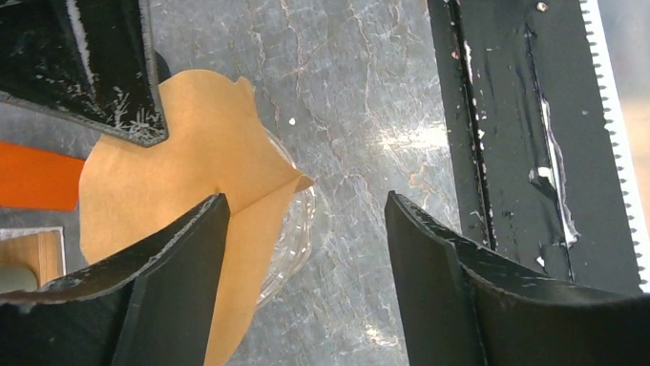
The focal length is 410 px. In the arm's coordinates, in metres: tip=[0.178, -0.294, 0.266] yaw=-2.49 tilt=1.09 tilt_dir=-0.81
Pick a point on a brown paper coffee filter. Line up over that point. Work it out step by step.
Brown paper coffee filter: at (142, 184)
Going straight down, the gripper lands at: (359, 224)
Offset right in the image ≈ -0.079 m
Offset up in the image ≈ 0.011 m
Image right, in the arm's axes = (cos(yaw), sin(yaw)) = (cos(-2.49), sin(-2.49)) = (-0.795, -0.606)
Image up, in the arm's axes = (-sin(yaw), cos(yaw)) = (0.606, -0.795)
Move = offset right * image right + offset up * image up = -0.079 * (-0.795, -0.606) + 0.011 * (0.606, -0.795) = (0.069, 0.039) m
New position = tip + move = (0.178, -0.294) + (0.069, 0.039) = (0.247, -0.255) m
Distance to move = sqrt(0.069^2 + 0.039^2) = 0.079 m
Lined up already (within 0.02 m)? 0.079 >= 0.02, so no
